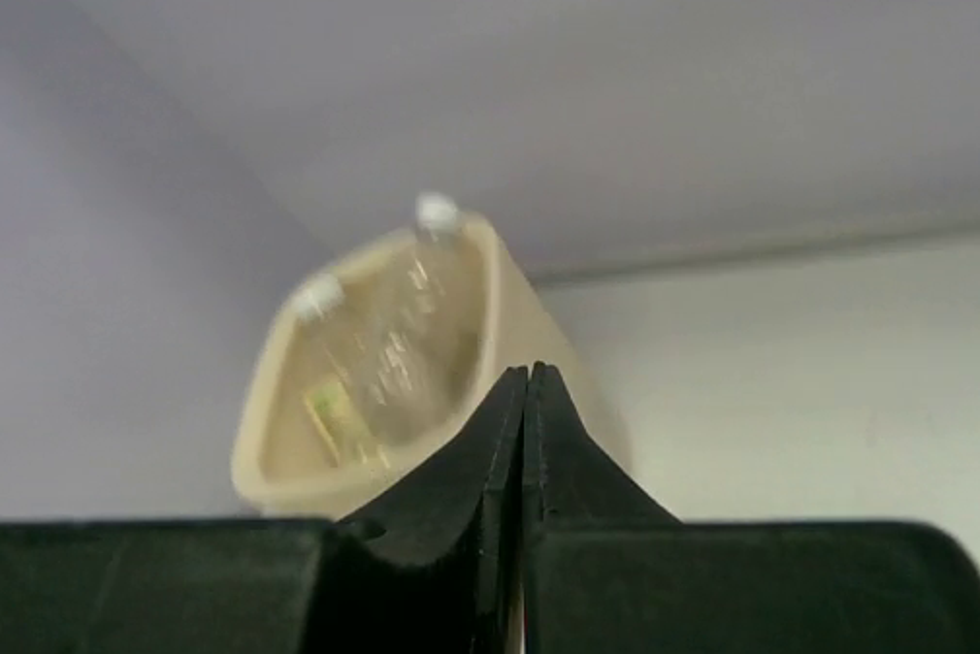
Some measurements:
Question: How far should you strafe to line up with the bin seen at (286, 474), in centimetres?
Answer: I'd say 17.1 cm to the left.

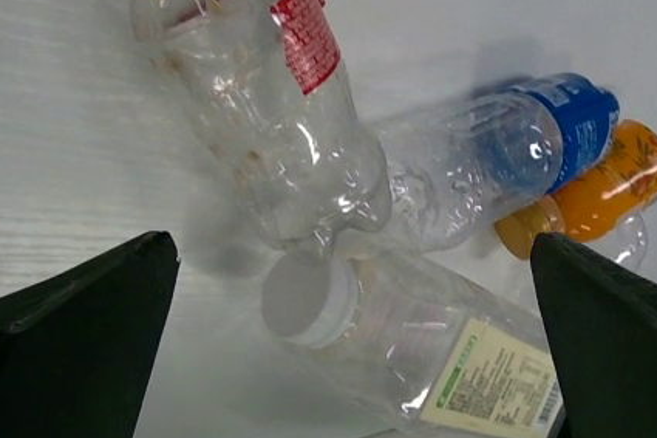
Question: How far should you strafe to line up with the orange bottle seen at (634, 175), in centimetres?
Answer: I'd say 17.5 cm to the right.

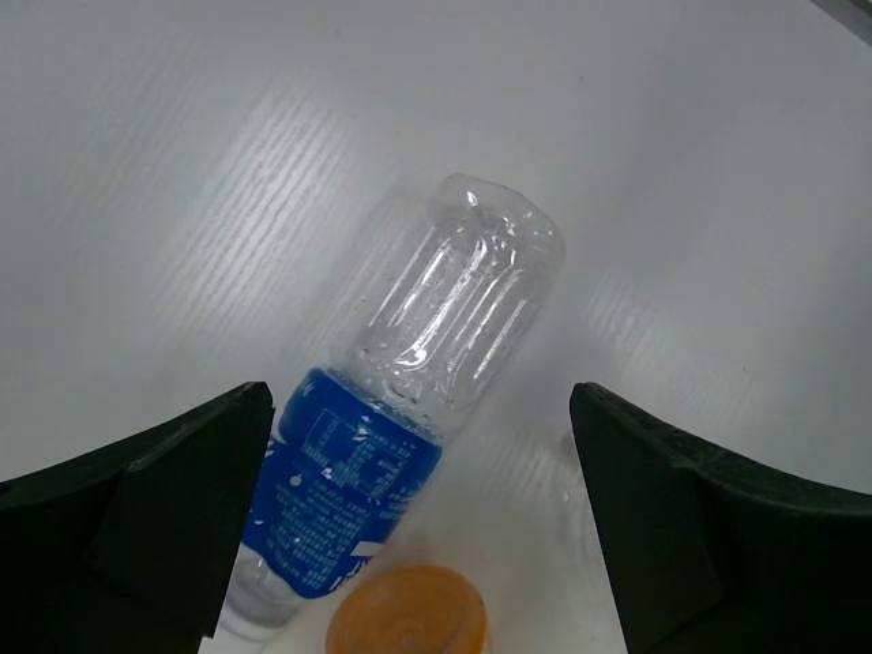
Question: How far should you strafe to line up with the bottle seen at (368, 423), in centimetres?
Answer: I'd say 1.9 cm to the left.

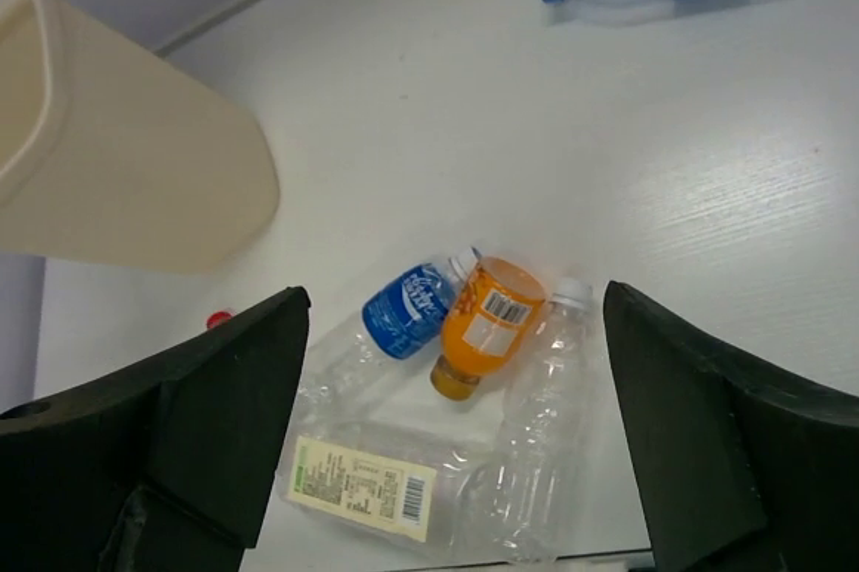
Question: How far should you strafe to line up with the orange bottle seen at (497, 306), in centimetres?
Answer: I'd say 2.2 cm to the right.

